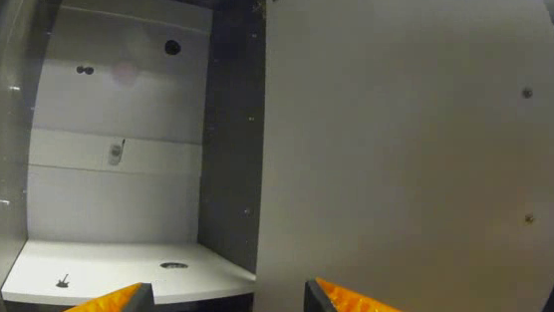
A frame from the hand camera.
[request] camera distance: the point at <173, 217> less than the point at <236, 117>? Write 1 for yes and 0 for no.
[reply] 0
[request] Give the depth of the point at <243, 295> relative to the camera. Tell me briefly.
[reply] Roughly 461mm from the viewpoint.
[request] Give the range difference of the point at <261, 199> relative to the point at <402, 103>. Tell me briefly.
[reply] 170mm behind.
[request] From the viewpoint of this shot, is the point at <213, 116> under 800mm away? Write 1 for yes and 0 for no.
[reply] 1
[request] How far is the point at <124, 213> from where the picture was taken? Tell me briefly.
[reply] About 566mm from the camera.
